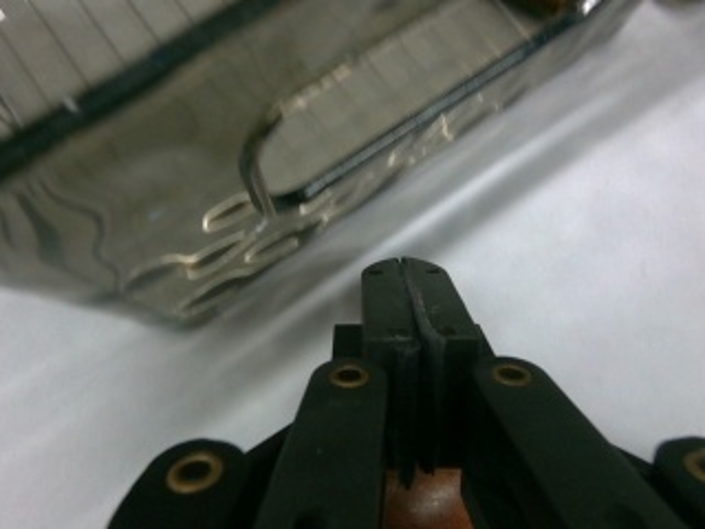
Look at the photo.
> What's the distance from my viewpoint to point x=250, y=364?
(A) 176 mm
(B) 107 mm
B
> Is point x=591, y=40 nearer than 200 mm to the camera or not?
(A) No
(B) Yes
B
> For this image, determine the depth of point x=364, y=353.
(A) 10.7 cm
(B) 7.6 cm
B
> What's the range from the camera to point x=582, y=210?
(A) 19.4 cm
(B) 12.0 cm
B
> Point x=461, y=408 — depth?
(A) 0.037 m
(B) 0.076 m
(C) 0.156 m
B
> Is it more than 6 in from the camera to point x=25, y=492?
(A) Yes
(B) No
B
